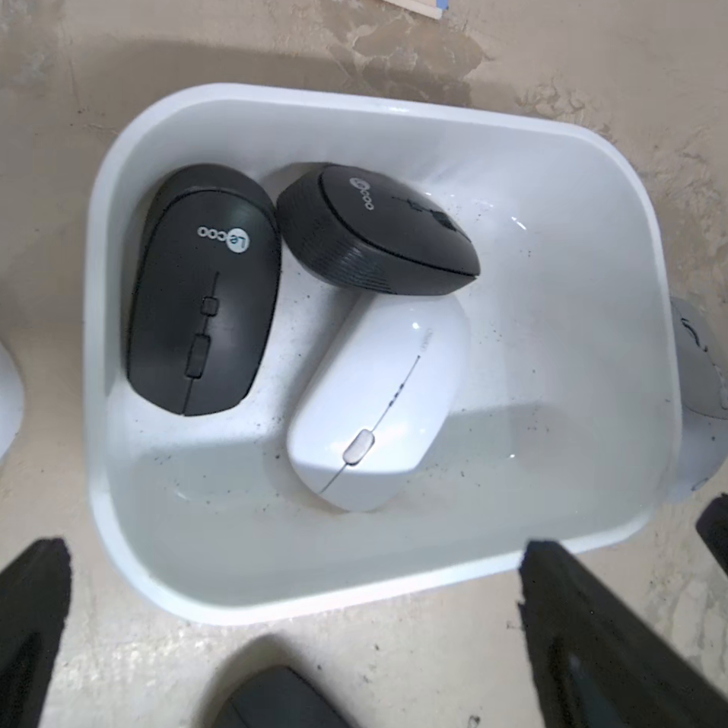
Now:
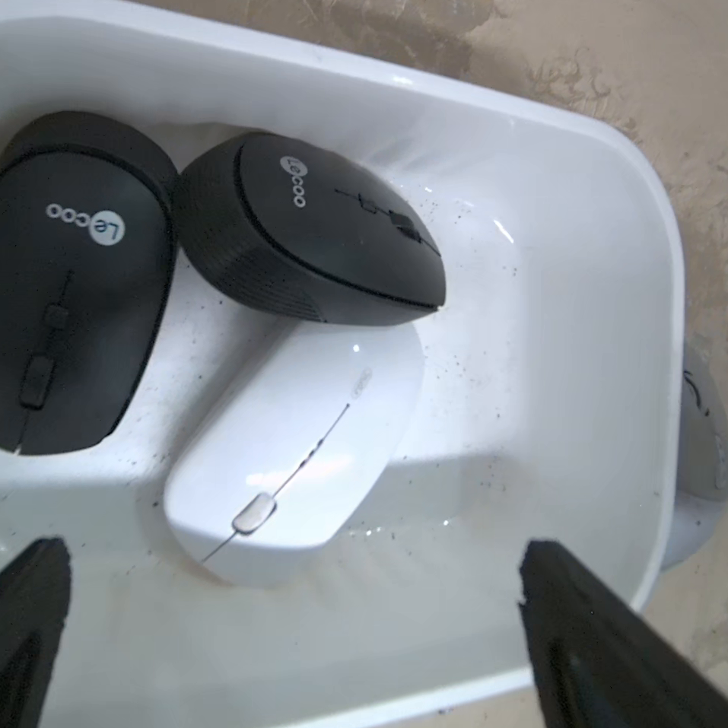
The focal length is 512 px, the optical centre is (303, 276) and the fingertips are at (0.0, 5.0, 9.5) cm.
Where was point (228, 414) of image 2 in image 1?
[328, 374]
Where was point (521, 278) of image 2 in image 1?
[536, 258]
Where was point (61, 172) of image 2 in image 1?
[204, 205]
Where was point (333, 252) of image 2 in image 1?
[398, 239]
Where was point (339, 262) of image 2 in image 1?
[403, 246]
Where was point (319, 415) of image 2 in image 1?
[398, 366]
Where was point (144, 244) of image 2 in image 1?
[260, 252]
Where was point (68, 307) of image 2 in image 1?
[217, 299]
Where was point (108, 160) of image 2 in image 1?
[231, 194]
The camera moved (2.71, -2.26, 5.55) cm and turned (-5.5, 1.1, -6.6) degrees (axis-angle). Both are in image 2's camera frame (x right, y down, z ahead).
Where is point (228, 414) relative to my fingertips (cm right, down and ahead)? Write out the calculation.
Same point in image 1: (328, 374)
Lens distortion: small
Corrected for the turn = (328, 374) rotated by (5.5, -1.1, 6.6) degrees = (309, 326)
Shift in y = 326 - 414 = -88 px
Pixels from centre = 326 - 276 = 50 px
Depth = (focal length × move down - pixels from centre × move ahead) / shift = (512 × (-2.26) - 50 × 5.55) / (-88) = (-1157.12 - 277.5) / (-88) = -1434.62 / (-88) = 16.3 cm
Right of the camera ≈ -2.4 cm
Down from the camera ≈ 4.1 cm
Offset = (right, down, depth) - fingertips = (-2.4, 4.1, 16.3) - (0.0, 5.0, 9.5) = (-2.4, -0.9, 6.8) cm
Would closing now pinch that exact spot? no
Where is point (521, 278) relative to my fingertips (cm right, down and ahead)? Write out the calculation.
Same point in image 1: (536, 258)
Lens distortion: small
Corrected for the turn = (536, 258) rotated by (5.5, -1.1, 6.6) degrees = (529, 235)
Shift in y = 235 - 278 = -43 px
Pixels from centre = 235 - 276 = -41 px
Depth = (focal length × move down - pixels from centre × move ahead) / shift = (512 × (-2.26) - (-41) × 5.55) / (-43) = (-1157.12 - (-227.55)) / (-43) = -929.57 / (-43) = 21.6 cm
Right of the camera = (x - centre x) × depth / focal length = (521 - 303) × 21.6 / 512 = 9.2 cm
Down from the camera = (y - centre y) × depth / focal length = (278 - 276) × 21.6 / 512 = 0.1 cm
Offset = (right, down, depth) - fingertips = (9.2, 0.1, 21.6) - (0.0, 5.0, 9.5) = (9.2, -4.9, 12.1) cm
Would closing now pinch that exact spot? no
